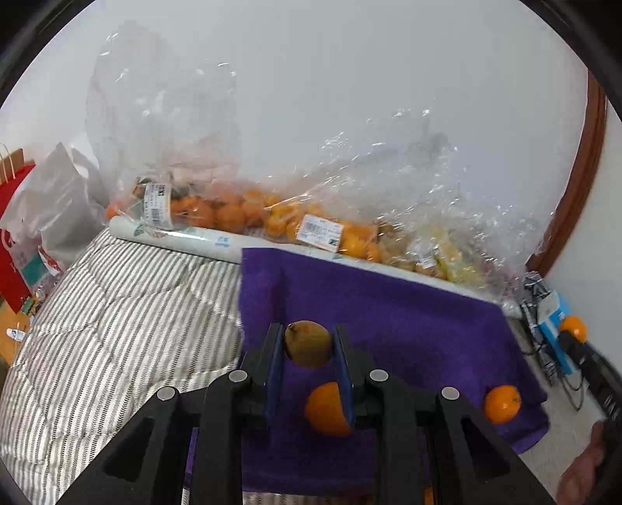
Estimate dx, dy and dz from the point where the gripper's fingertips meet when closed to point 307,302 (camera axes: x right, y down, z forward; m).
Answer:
(0.000, -0.003, 0.103)

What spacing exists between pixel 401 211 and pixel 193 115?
0.299 m

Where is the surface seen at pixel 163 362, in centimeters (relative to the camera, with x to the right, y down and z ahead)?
(-11.8, 7.6, 15.9)

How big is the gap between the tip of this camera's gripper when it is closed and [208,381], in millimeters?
97

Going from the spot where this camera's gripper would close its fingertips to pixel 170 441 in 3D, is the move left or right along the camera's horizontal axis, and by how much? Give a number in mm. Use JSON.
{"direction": "left", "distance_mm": 40}

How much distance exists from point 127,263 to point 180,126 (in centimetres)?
16.6

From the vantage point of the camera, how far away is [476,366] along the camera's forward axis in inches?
8.40

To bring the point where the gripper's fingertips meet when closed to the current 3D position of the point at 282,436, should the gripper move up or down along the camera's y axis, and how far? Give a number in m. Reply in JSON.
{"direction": "down", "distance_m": 0.081}

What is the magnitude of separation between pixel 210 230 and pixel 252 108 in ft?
0.631

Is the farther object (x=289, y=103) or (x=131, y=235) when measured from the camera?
(x=289, y=103)

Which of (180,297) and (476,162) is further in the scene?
(476,162)

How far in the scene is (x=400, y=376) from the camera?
0.195 meters

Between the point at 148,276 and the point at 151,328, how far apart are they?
0.231 ft

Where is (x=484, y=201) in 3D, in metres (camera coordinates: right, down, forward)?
(0.285, -0.109, 0.296)

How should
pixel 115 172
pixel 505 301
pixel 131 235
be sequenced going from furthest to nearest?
pixel 505 301 → pixel 131 235 → pixel 115 172

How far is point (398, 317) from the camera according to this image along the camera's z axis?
252mm

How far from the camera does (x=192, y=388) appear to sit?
152 millimetres

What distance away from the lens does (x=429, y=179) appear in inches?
12.39

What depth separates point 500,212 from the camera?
0.963 ft

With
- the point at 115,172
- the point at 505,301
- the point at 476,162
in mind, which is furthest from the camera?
the point at 476,162

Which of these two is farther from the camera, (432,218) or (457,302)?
(432,218)

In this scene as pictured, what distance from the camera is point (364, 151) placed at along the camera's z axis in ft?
0.967

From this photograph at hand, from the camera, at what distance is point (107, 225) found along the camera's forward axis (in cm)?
25.6

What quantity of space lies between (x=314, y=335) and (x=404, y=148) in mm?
310

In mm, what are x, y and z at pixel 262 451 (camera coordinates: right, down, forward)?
(-30, 121, 123)

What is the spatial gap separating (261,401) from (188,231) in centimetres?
23.3

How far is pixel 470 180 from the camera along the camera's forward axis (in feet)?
1.130
